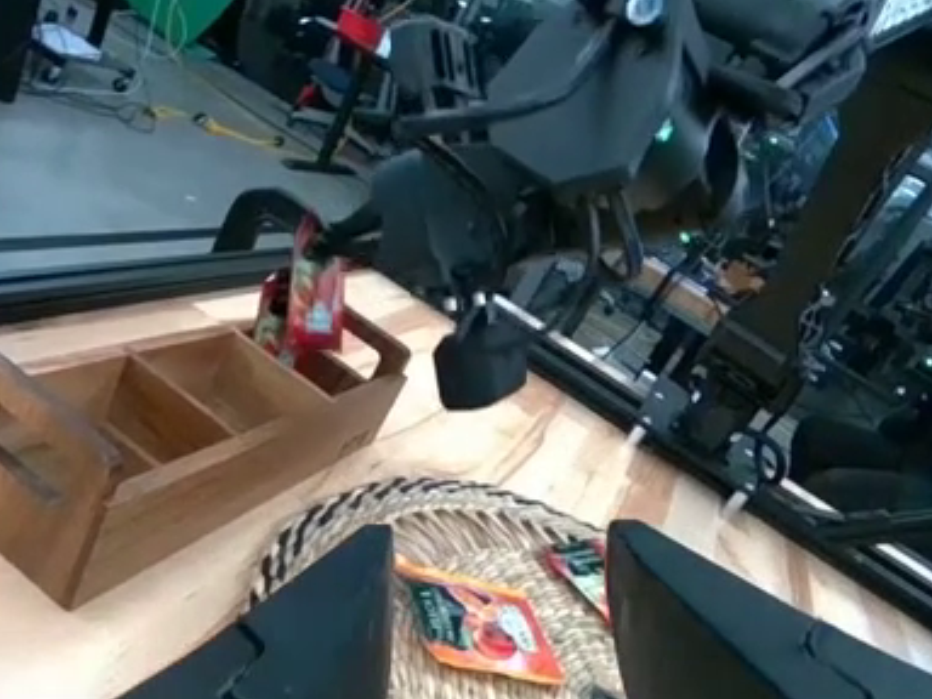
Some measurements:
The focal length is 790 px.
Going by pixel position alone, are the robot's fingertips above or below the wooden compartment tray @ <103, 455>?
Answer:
below
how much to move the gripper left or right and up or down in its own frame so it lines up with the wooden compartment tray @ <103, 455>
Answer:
left: 11.9 centimeters, down: 4.1 centimeters
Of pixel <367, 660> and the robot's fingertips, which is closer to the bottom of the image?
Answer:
pixel <367, 660>
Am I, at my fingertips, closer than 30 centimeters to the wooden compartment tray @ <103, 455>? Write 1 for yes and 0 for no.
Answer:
1
